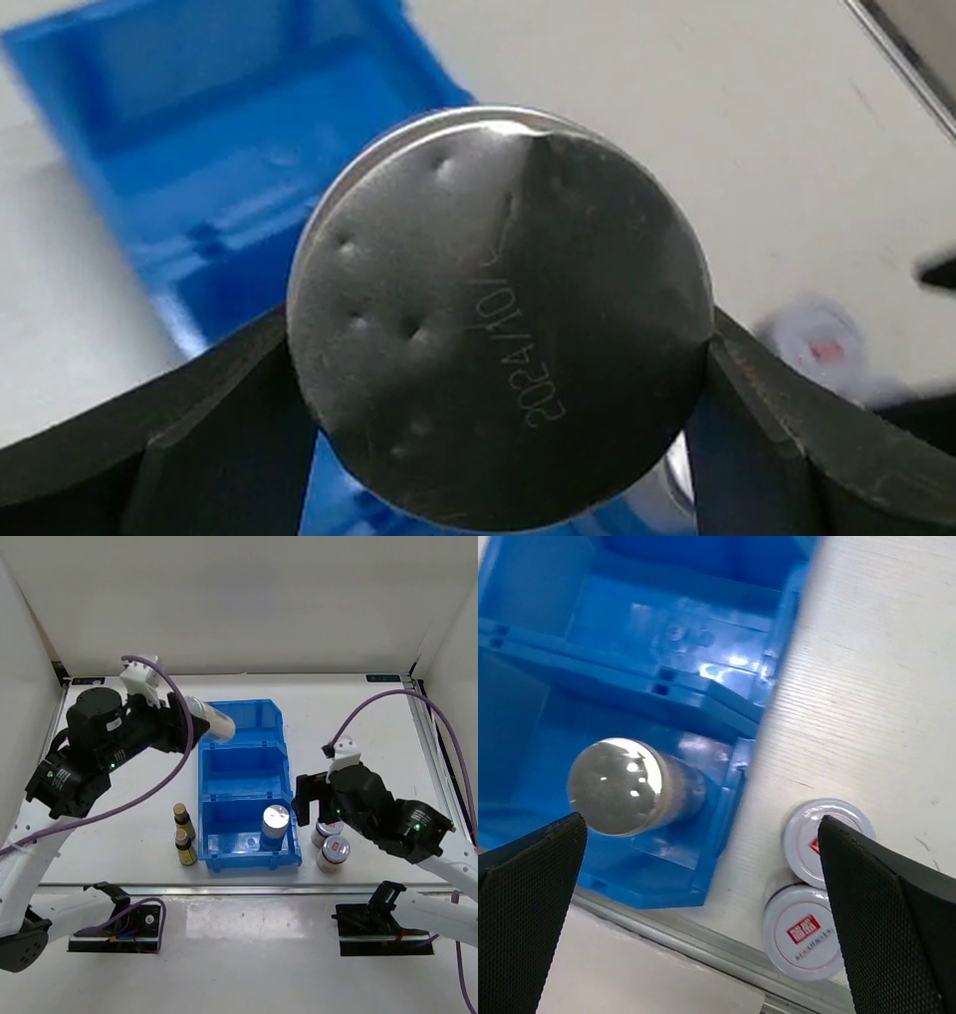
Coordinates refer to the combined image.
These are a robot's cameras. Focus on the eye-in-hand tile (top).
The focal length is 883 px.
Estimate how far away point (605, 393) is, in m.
0.122
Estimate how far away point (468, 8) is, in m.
0.681
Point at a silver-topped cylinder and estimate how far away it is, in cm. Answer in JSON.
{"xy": [500, 315], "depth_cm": 11.8}
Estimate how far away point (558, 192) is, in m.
0.117
